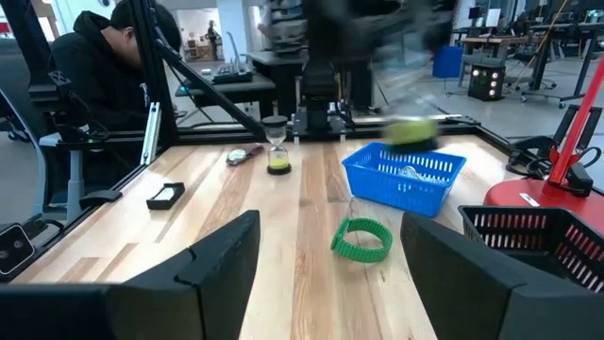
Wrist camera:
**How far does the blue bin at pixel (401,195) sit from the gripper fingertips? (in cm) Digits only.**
34.4

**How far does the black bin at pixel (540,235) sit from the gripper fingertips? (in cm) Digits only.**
34.2

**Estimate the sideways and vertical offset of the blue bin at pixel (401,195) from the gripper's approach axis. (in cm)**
right by 12.7 / down by 12.5

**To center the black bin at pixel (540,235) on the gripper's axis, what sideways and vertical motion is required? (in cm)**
right by 25.1 / down by 12.7

